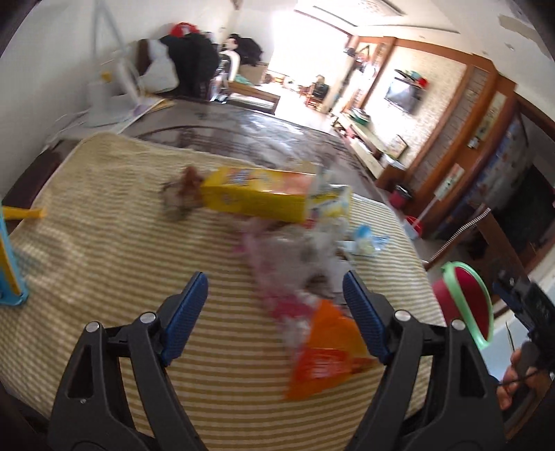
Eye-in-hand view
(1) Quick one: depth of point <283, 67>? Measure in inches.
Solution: 160.2
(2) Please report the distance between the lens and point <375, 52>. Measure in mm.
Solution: 3041
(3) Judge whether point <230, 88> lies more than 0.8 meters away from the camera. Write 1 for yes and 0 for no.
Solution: 1
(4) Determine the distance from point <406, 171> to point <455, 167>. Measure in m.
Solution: 0.755
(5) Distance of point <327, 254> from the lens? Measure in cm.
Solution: 23.3
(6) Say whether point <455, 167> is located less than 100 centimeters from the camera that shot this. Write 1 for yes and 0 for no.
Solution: 0
